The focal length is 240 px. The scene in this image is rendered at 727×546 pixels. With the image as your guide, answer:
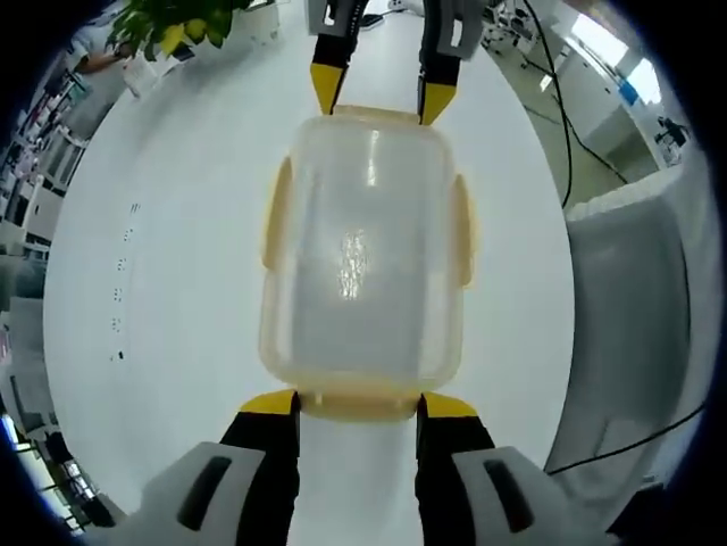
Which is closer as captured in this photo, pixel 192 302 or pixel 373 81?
pixel 192 302

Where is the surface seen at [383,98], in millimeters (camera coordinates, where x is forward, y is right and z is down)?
(247, 32, -241)

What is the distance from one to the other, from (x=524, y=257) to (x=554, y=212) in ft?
0.324

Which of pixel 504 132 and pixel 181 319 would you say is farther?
pixel 504 132

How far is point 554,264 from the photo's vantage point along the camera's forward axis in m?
0.215

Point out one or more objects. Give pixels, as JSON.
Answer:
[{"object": "clear container", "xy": [364, 262]}, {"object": "side latches", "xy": [276, 216]}, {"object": "green plant", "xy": [170, 23]}]

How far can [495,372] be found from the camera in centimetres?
19.8

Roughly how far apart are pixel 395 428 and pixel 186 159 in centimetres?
40.6

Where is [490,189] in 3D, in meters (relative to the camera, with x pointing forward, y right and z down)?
(0.227, 0.148, -0.105)

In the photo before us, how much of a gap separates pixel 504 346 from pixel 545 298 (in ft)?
0.258

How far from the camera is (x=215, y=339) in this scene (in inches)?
7.90

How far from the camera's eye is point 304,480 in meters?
0.179

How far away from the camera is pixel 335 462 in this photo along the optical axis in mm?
183

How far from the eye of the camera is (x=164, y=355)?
0.644 feet

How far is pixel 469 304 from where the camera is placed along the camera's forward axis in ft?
0.684

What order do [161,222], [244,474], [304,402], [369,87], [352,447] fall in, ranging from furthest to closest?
[369,87] > [161,222] > [352,447] > [304,402] > [244,474]

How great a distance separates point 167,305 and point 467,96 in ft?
1.602

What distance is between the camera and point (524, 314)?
0.207 m
